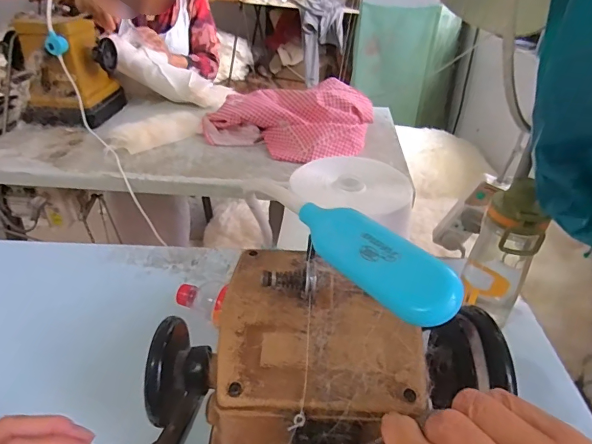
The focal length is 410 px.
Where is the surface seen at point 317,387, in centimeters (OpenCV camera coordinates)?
(1.3, 10.1, 24.8)

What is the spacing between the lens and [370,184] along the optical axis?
558mm

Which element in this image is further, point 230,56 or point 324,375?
point 230,56

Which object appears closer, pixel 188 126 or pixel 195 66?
pixel 188 126

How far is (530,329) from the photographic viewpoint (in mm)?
586

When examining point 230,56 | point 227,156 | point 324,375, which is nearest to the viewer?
point 324,375

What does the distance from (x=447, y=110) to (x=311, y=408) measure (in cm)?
238.0

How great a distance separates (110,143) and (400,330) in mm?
890

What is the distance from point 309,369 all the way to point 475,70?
2150 mm

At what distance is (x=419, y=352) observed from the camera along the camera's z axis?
26.6 centimetres

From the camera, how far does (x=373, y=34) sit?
7.351 ft

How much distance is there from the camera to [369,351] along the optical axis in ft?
0.871

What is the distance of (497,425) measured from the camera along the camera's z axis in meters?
0.181

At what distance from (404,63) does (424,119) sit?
1.177 ft

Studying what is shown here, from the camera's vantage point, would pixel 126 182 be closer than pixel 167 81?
Yes

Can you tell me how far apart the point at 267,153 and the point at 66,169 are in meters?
0.454

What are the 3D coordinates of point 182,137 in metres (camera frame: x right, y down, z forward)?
(-0.281, -0.207, 1.008)

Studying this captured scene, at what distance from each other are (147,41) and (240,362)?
1.222 metres

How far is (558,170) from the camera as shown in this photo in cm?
37.9

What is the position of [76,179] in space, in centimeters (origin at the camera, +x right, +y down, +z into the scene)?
(-48.4, -9.4, 89.3)

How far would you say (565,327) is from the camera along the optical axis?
1.090 meters

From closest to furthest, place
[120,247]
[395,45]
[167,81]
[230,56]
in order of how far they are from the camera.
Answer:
[120,247] → [167,81] → [395,45] → [230,56]

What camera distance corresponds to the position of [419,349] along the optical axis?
26.7cm
